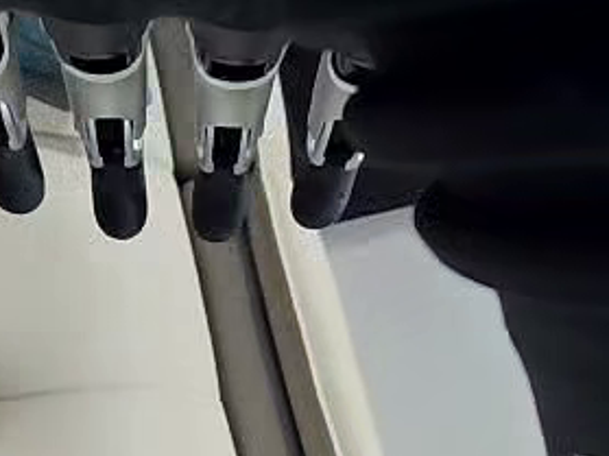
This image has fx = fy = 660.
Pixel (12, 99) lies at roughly 139 mm from the camera.
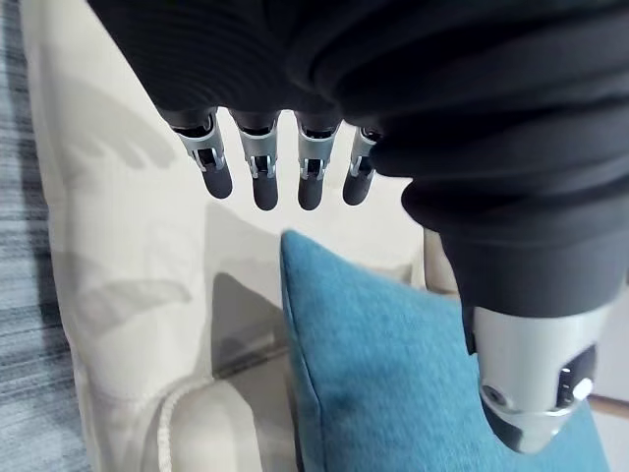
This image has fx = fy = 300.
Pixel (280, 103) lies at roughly 85 mm from the camera.
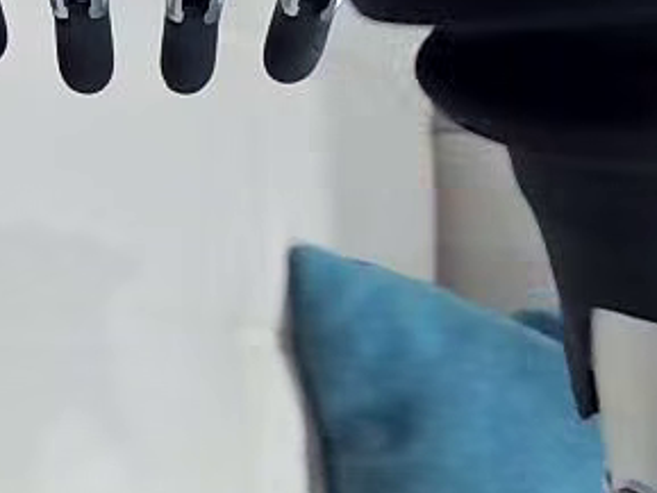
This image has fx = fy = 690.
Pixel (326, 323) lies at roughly 391 mm from the camera.
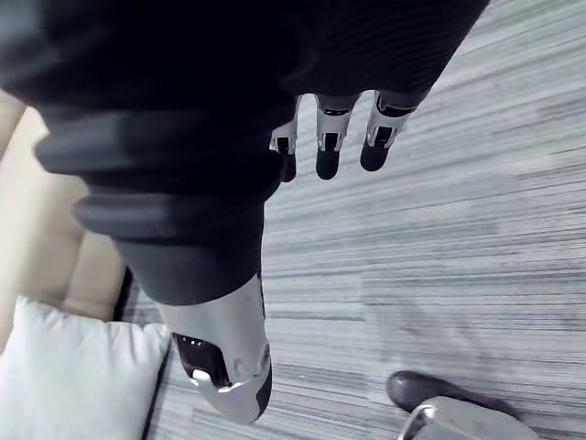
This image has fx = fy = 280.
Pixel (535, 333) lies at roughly 403 mm from the camera.
